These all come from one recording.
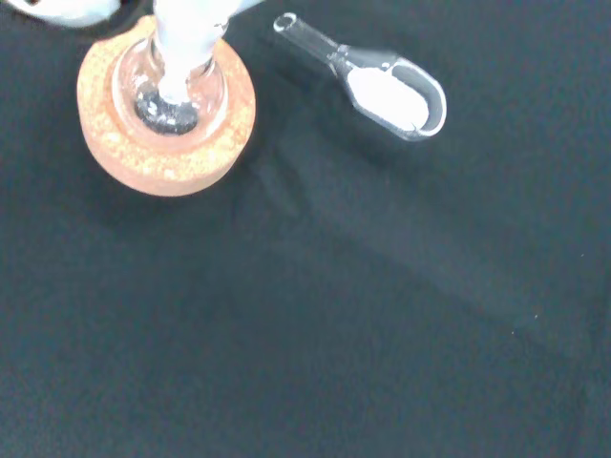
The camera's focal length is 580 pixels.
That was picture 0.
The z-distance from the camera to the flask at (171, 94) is 247mm.
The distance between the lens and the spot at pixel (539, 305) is 343mm.
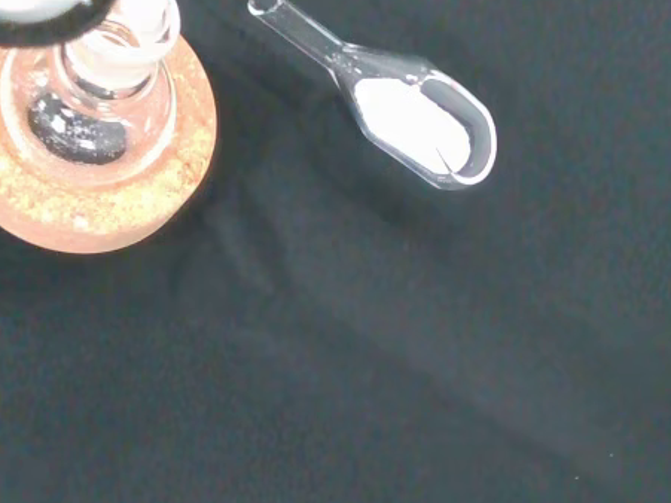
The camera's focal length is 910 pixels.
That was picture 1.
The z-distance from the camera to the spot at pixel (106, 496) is 280mm.
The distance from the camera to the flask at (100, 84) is 241mm.
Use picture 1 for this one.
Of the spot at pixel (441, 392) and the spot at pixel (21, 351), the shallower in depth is the spot at pixel (21, 351).
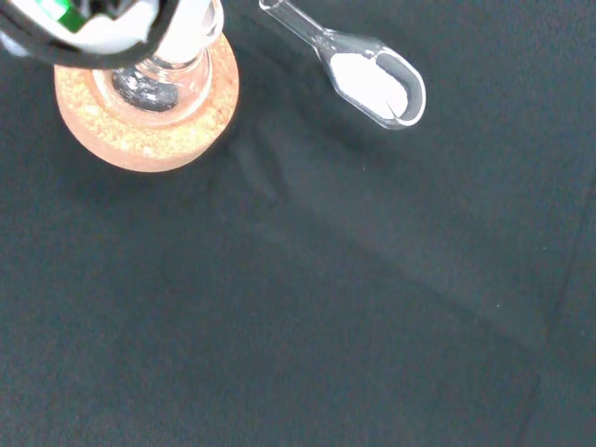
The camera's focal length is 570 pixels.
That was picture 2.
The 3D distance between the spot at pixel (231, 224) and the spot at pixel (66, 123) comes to 88mm.
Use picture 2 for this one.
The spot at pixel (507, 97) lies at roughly 368mm from the camera.
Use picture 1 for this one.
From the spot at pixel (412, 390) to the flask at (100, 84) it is 158mm.
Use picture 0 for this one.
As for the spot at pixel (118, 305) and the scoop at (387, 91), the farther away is the scoop at (387, 91).
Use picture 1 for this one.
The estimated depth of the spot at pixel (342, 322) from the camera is 325mm.
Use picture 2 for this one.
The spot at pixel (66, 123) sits 254mm from the camera.
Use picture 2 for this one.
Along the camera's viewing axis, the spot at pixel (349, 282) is 306mm out.
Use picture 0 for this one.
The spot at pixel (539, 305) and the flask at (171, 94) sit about 238mm from each other.
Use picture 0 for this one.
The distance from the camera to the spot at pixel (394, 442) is 298mm.
